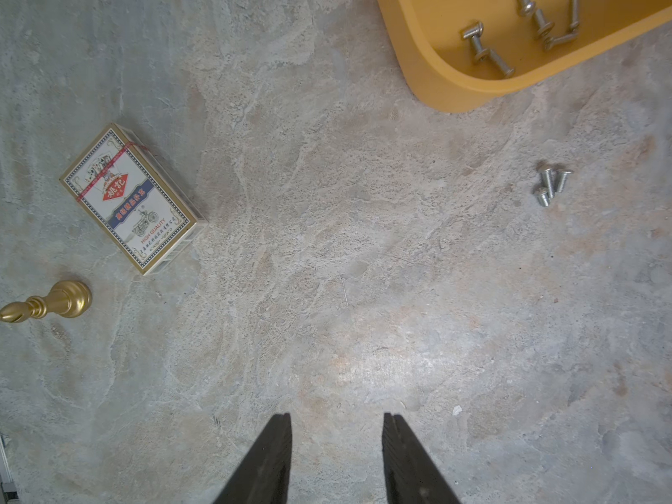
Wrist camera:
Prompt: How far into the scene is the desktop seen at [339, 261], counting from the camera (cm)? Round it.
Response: 22

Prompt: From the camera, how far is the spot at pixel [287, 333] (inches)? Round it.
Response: 9

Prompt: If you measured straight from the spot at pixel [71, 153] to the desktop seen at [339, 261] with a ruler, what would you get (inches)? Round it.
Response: 9

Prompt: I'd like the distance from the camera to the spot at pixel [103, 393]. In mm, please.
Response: 241

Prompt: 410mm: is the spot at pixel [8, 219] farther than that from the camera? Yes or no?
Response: No.

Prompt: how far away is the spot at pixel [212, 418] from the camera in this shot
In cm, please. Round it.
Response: 24

